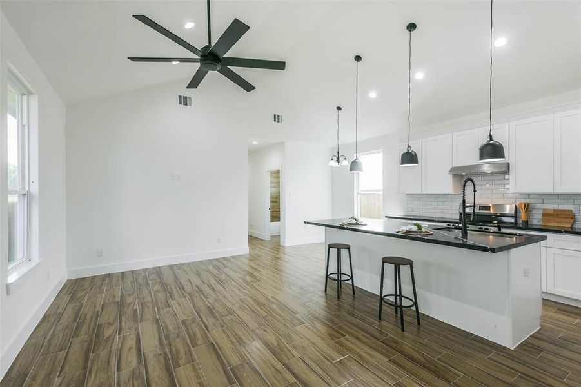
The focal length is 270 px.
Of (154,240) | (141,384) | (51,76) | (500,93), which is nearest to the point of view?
(141,384)

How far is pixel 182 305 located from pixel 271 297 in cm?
112

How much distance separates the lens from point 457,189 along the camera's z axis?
4984 millimetres

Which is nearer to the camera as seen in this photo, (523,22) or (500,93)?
(523,22)

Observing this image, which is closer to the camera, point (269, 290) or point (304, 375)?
point (304, 375)

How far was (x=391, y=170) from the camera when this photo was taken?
247 inches

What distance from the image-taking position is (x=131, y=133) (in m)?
4.97

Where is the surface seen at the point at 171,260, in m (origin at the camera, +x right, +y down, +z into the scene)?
(-2.32, 1.32, 5.30)

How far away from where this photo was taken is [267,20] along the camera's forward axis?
375cm

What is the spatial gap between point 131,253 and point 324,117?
493 centimetres

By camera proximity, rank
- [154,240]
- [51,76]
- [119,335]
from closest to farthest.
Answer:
[119,335]
[51,76]
[154,240]

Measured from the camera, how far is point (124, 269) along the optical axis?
4875 mm

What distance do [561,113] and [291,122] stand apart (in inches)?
186

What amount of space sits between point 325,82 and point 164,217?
13.2 feet

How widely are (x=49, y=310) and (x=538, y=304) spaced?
544 centimetres

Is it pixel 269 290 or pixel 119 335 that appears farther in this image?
pixel 269 290

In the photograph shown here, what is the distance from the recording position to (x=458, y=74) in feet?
13.5

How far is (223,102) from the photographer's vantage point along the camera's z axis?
18.9 ft

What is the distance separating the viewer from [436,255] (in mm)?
3025

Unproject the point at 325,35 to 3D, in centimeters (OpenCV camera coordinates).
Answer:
(53, -236, 405)

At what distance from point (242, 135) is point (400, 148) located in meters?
3.51

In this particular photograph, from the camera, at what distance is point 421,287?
10.4 ft

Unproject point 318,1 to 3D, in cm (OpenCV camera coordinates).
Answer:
(35, -244, 346)
